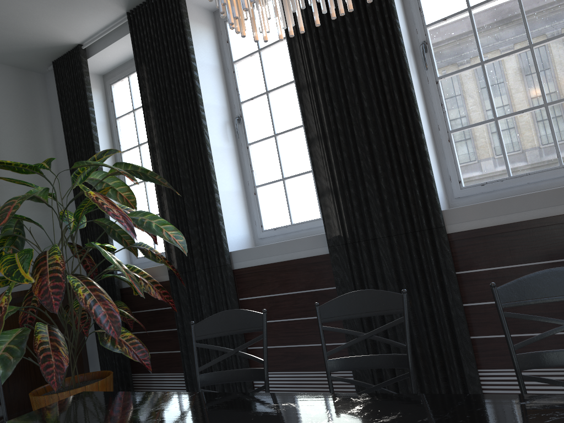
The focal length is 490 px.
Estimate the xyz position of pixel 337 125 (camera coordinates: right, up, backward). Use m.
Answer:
(0.34, 0.40, -2.98)

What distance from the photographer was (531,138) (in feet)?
9.06

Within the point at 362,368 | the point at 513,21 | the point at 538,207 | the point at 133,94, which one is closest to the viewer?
the point at 362,368

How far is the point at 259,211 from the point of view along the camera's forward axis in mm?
3827

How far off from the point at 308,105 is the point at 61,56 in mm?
2763

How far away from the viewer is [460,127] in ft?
9.78

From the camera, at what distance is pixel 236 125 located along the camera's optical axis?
3.86m

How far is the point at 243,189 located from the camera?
3902 mm

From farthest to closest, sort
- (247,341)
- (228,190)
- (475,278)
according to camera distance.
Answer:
(228,190)
(247,341)
(475,278)

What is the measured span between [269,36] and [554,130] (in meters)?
2.12

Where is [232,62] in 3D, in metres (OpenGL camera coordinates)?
(-0.40, 1.05, -3.96)

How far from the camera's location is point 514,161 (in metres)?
2.81

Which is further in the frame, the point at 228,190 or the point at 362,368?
the point at 228,190

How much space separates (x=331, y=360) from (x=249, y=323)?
37 cm

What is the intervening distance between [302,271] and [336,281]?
0.30 meters

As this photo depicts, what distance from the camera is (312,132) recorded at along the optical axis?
309 cm

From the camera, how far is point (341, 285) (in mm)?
2979

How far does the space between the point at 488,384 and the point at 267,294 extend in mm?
1463

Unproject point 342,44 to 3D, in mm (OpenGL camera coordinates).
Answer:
(366, 893, -2964)

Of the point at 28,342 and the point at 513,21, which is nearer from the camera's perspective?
the point at 513,21

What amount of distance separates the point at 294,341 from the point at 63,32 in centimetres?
319

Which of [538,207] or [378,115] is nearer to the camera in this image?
[538,207]

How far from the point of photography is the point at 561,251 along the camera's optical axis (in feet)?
7.79
